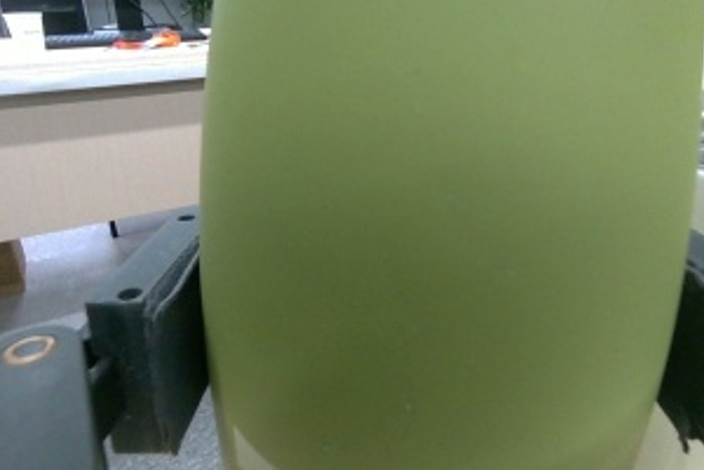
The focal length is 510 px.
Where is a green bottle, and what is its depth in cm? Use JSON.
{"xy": [454, 81], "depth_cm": 4.9}
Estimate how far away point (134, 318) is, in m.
0.067
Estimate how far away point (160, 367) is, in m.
0.069
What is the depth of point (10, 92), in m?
1.098
